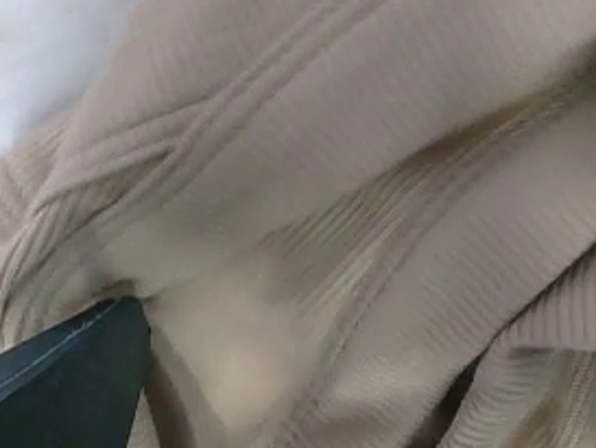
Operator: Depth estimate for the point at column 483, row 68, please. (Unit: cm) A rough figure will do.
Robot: 11
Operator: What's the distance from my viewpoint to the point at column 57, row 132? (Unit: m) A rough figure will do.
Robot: 0.15
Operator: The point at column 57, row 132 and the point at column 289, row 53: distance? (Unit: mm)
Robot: 55
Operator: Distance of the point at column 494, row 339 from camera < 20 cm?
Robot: yes
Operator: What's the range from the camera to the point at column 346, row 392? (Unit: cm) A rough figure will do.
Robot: 13
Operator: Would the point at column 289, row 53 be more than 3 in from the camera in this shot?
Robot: yes
